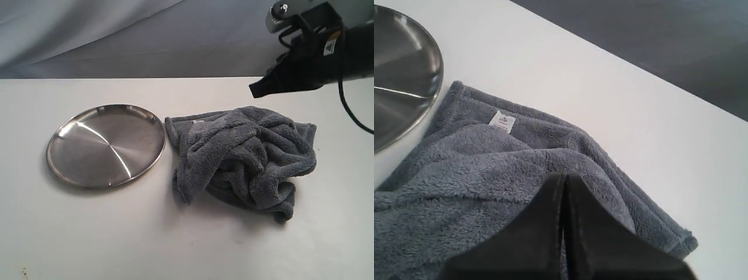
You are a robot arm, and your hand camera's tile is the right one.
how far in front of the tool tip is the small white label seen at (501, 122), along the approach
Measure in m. 0.255 m
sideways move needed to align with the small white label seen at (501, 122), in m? Left: 0.075 m
